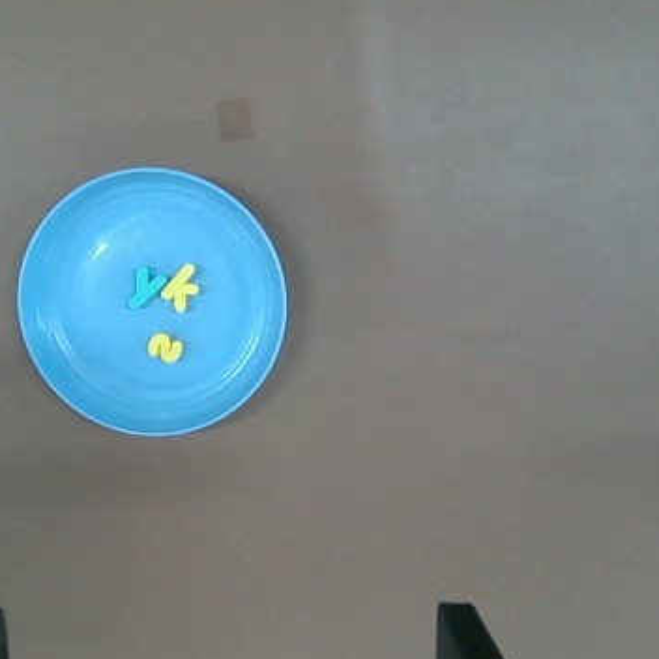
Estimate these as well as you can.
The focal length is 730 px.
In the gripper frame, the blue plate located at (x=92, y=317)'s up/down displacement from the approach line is 0.049 meters up.
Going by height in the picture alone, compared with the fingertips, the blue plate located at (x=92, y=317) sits higher.
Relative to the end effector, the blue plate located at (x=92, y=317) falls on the left.
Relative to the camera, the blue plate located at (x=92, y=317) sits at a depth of 0.551 meters.
